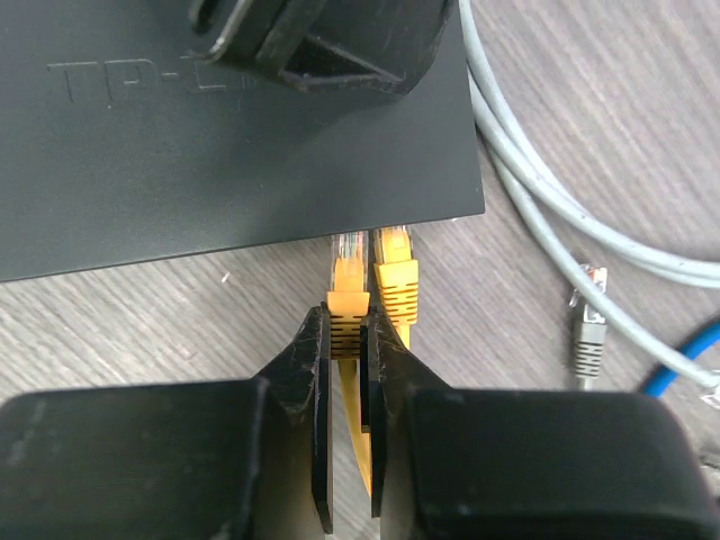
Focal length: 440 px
### Can you see whether the surface at x=126, y=244 or the surface at x=173, y=270 is farther from the camera?
The surface at x=173, y=270 is more distant.

### the camera and the surface at x=422, y=38 less than 0.05 m apart? Yes or no?
no

### What's the z-distance of the surface at x=489, y=149 from the camera?
About 0.166 m.

### Estimate depth: the surface at x=28, y=51.
About 0.111 m.

